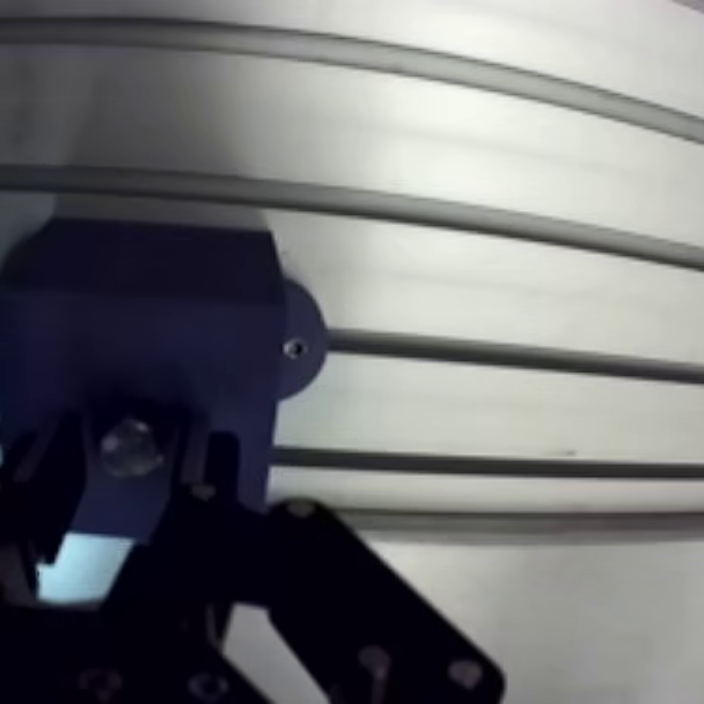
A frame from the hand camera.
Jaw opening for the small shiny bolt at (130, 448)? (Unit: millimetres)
Approximately 15 mm.
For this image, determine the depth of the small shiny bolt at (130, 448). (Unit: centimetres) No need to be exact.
Approximately 17 cm.
